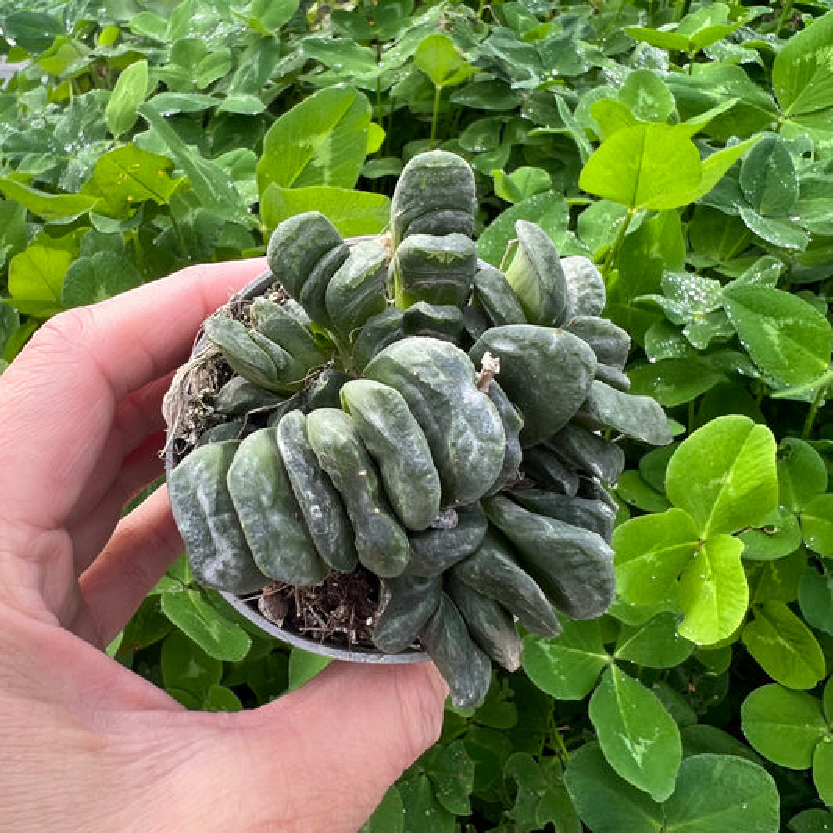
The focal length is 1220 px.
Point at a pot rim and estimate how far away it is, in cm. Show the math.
Pixel: (246, 600)
Opposite edges: (230, 297), (324, 654)
Span in pixels = √((324 - 230)² + (654 - 297)²) = 369 px
Real span ≈ 6.2 cm
Distance = focal length · real span / span in pixels = 1220 · 6.2 / 369 = 20.5 cm
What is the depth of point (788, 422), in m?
0.297
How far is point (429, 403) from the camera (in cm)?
17.4
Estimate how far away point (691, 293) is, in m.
0.270
